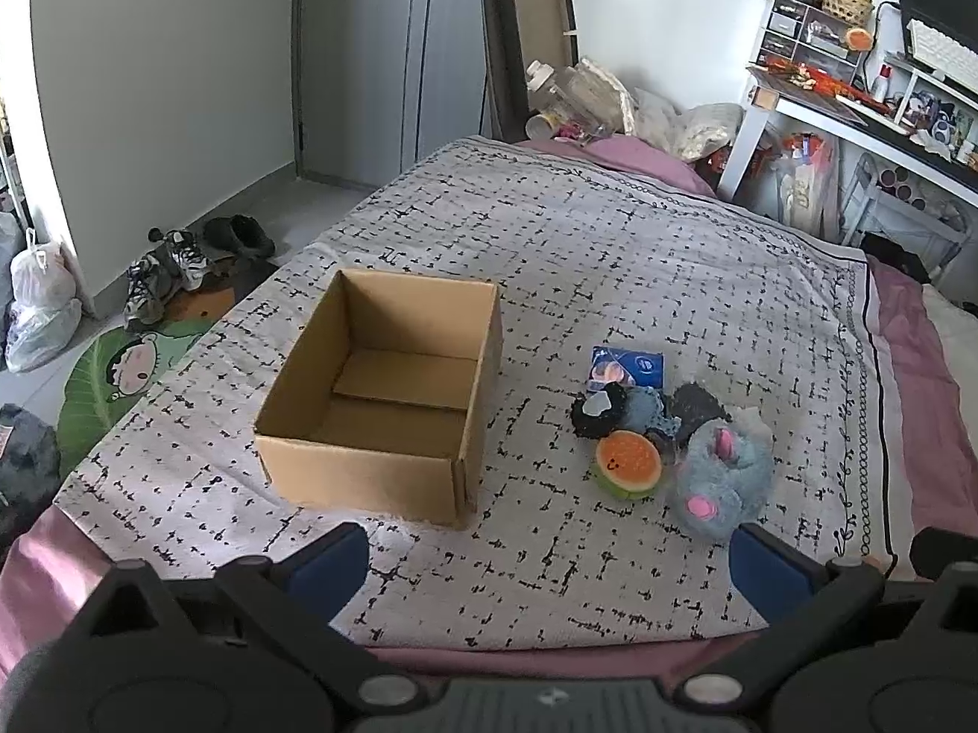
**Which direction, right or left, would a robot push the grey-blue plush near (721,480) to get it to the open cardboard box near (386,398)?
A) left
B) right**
A) left

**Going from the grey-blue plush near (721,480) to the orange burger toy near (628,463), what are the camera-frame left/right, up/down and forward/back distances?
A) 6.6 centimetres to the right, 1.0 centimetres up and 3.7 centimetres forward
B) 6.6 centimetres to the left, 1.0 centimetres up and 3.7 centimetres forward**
B) 6.6 centimetres to the left, 1.0 centimetres up and 3.7 centimetres forward

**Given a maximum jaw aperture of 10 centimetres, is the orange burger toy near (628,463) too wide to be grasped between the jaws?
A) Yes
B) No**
B) No

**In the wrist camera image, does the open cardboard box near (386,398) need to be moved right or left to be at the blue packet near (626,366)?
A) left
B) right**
B) right

